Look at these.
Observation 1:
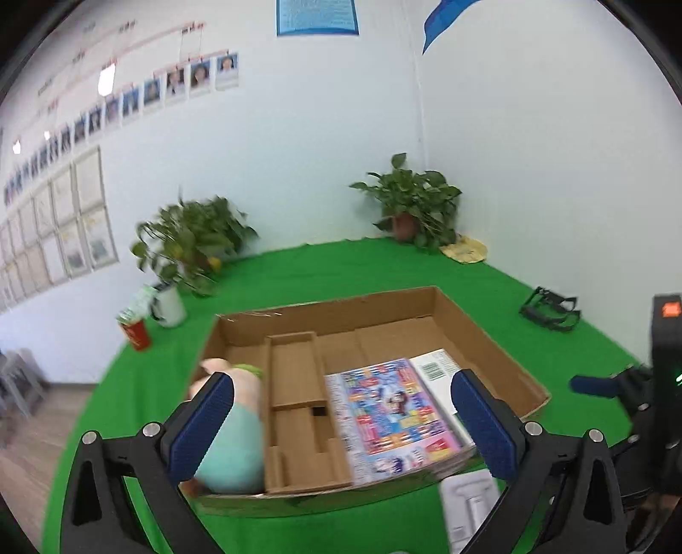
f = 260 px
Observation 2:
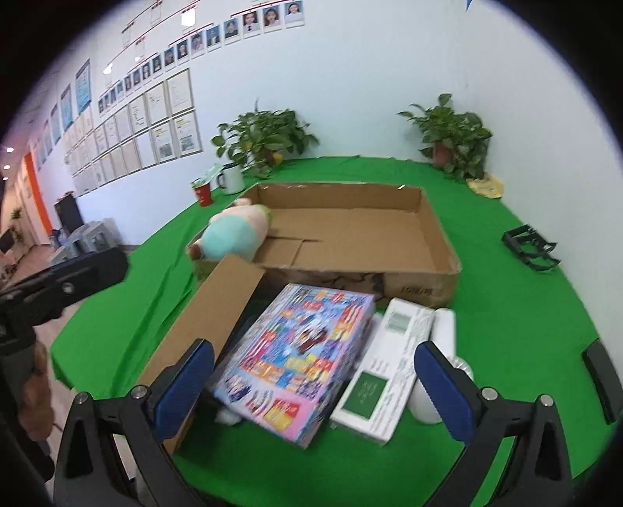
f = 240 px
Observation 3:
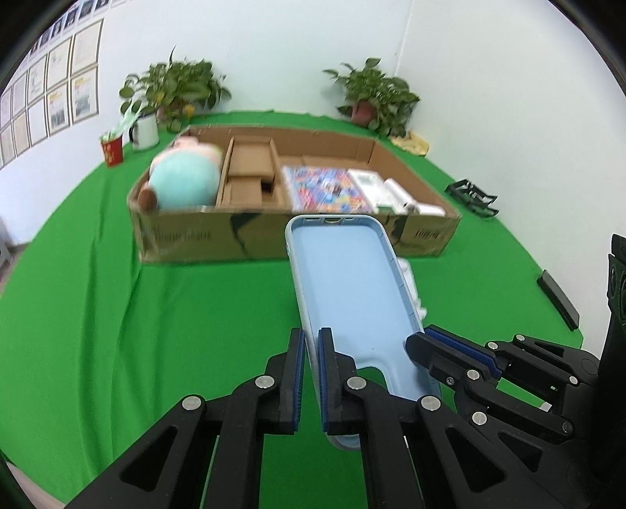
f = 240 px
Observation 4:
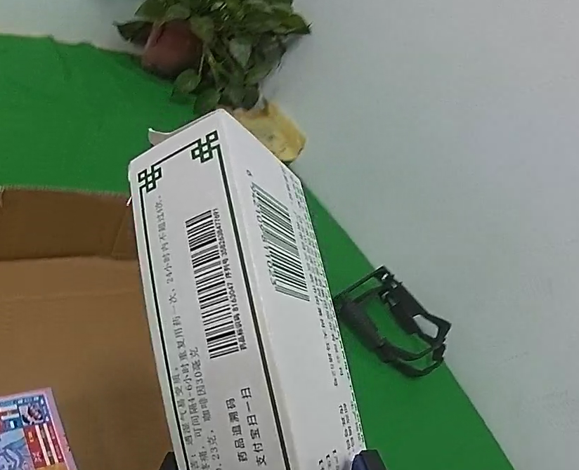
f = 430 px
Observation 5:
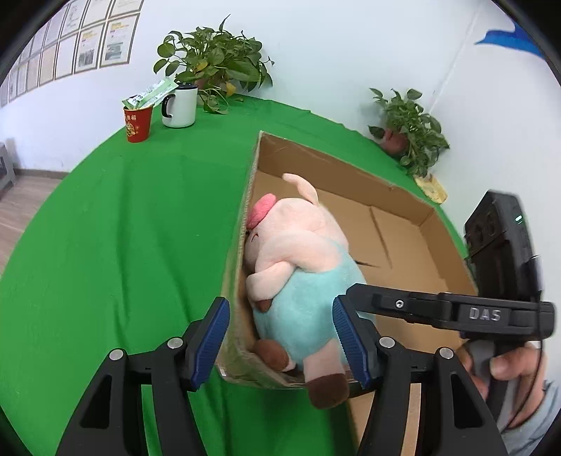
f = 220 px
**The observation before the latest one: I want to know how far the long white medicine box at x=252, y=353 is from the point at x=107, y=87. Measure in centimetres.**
77.1 cm.

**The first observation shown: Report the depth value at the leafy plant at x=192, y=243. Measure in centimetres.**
78.9 cm.

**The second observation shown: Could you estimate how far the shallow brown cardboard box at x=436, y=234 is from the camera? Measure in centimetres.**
38.0 cm.

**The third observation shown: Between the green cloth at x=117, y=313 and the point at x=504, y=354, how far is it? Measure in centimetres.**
33.7 cm.

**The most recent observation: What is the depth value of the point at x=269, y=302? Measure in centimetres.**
15.0 cm.

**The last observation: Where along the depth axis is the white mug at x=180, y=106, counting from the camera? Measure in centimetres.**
41.1 cm.

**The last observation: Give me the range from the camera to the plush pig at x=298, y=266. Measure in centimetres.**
15.3 cm.

